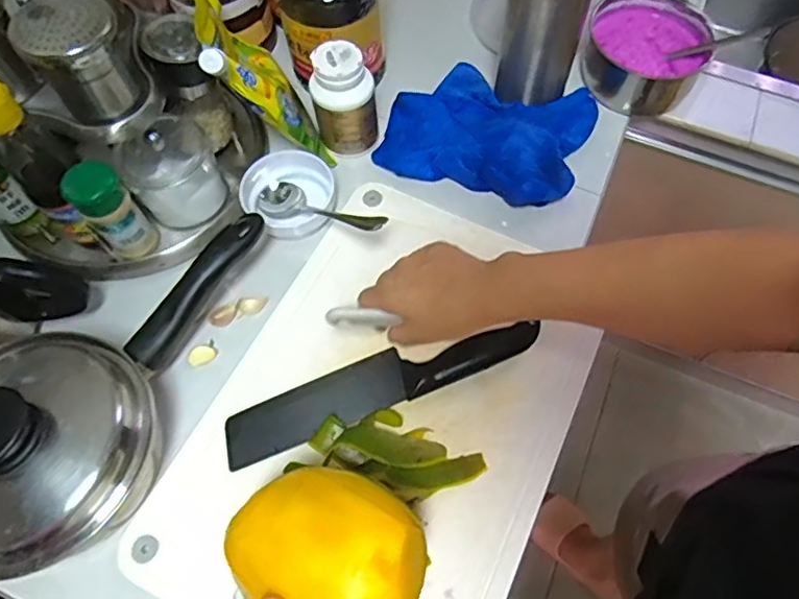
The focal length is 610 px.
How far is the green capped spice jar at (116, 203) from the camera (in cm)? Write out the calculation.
Edge pixels: (73, 166), (149, 254)
True size parallel to the image plane ~ 10.1 cm
Apparent size = sqrt((149 - 73)**2 + (254 - 166)**2) = 116 px
Distance = focal length * true size / apparent size = 610 * 10.1 / 116 = 53.1 cm
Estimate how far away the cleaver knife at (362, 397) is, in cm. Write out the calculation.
Edge pixels: (226, 449), (539, 322)
True size parallel to the image plane ~ 28.9 cm
Apparent size = sqrt((539 - 226)**2 + (449 - 322)**2) = 338 px
Distance = focal length * true size / apparent size = 610 * 28.9 / 338 = 52.2 cm
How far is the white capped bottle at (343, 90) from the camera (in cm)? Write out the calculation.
Edge pixels: (338, 39), (347, 155)
True size parallel to the image plane ~ 11.7 cm
Apparent size = sqrt((347 - 338)**2 + (155 - 39)**2) = 116 px
Distance = focal length * true size / apparent size = 610 * 11.7 / 116 = 61.5 cm
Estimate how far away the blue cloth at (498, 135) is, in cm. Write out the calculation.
Edge pixels: (394, 100), (579, 149)
True size parallel to the image plane ~ 20.6 cm
Apparent size = sqrt((579 - 394)**2 + (149 - 100)**2) = 191 px
Distance = focal length * true size / apparent size = 610 * 20.6 / 191 = 65.8 cm
